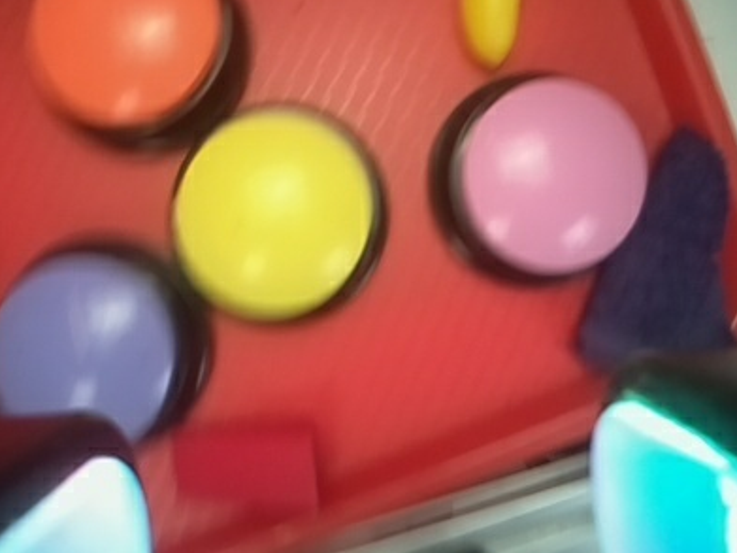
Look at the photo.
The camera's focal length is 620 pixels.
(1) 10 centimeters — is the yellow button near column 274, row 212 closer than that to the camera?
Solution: No.
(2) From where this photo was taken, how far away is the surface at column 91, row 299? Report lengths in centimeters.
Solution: 22.6 centimeters.
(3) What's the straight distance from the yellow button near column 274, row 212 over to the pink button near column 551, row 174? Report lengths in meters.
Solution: 0.102 meters.
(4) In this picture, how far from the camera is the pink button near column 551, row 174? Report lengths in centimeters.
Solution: 22.5 centimeters.
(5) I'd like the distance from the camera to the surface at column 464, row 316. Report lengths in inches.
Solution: 10.3 inches.
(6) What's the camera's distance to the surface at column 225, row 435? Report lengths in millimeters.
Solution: 253 millimeters.
